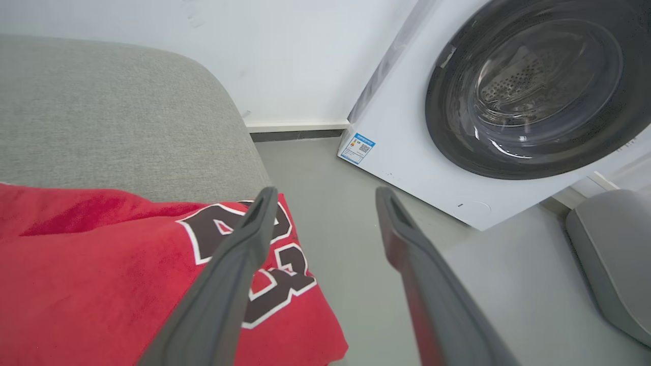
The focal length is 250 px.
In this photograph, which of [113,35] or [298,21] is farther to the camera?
[298,21]

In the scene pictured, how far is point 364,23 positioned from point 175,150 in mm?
552

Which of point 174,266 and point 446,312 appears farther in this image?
point 174,266

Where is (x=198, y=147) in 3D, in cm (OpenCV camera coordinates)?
(-12.2, -3.1, 23.9)

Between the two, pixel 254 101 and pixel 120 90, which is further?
pixel 254 101

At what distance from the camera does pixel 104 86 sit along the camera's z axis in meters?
0.23

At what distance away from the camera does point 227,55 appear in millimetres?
499

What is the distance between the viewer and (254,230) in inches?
3.18

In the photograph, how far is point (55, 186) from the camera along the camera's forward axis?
159mm

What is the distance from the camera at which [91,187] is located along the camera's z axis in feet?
0.56

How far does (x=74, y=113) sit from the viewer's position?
0.654ft

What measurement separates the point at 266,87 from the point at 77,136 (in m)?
0.46

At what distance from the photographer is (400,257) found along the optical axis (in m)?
0.08

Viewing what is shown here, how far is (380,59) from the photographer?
0.69m

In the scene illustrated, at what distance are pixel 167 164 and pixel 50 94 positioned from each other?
0.387ft

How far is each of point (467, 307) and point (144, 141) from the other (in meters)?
0.25

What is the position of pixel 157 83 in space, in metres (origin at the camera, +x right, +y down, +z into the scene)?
(-0.184, -0.106, 0.270)

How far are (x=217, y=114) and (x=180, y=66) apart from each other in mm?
92

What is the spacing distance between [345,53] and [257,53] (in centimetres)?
22.6

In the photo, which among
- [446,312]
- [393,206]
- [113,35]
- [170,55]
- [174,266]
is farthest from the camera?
[113,35]

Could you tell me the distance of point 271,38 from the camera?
51.4cm

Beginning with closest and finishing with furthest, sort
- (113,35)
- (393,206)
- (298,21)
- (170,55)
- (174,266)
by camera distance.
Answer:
(393,206) → (174,266) → (170,55) → (113,35) → (298,21)

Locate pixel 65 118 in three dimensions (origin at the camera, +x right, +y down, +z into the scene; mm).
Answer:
(-211, -50, 193)
